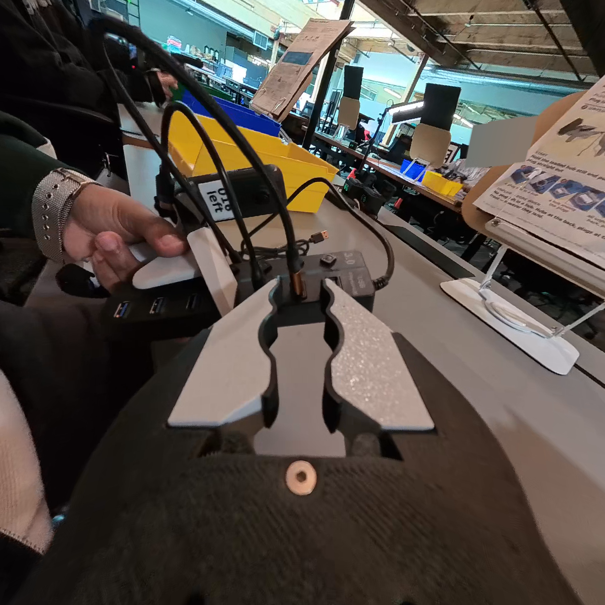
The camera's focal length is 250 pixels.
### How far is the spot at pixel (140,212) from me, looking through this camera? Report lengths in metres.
The distance from the camera to the spot at pixel (140,212) is 0.185 meters.

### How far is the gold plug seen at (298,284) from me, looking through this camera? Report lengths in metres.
The distance from the camera to the gold plug seen at (298,284) is 0.148 meters.

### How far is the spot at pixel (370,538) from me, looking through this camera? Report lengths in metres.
The distance from the camera to the spot at pixel (370,538) is 0.042 meters.

